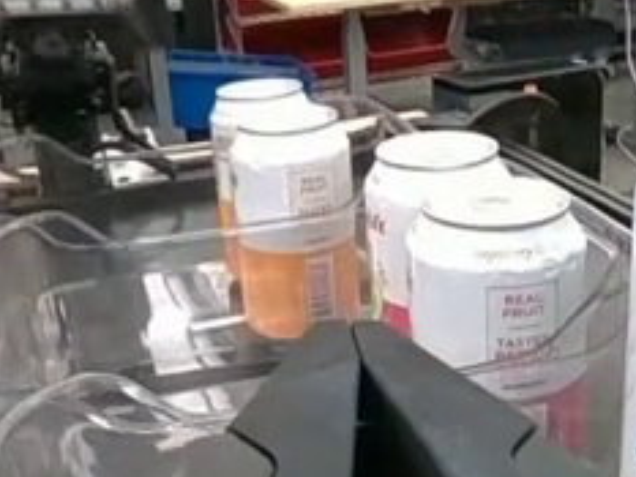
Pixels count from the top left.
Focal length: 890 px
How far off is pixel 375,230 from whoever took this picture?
0.387 m
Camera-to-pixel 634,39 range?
3.367 m
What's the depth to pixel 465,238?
0.309 m
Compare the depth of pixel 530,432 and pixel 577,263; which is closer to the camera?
pixel 530,432
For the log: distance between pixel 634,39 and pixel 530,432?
3.572 m
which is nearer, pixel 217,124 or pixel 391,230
pixel 391,230
